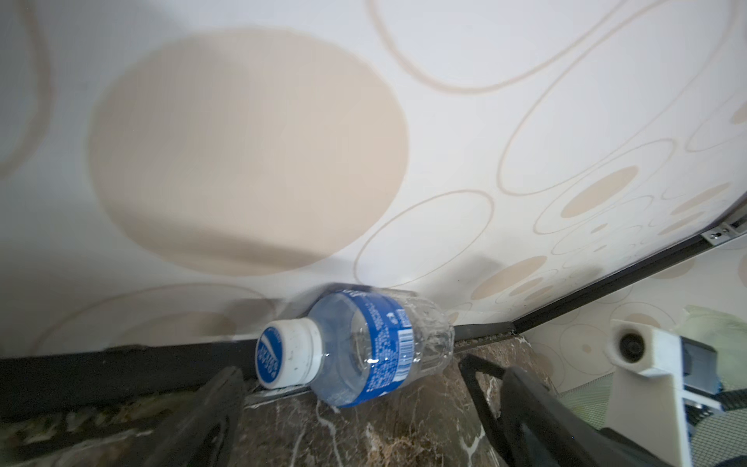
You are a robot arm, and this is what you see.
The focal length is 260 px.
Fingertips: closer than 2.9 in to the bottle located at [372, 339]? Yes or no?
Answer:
Yes
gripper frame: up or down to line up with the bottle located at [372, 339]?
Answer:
Down
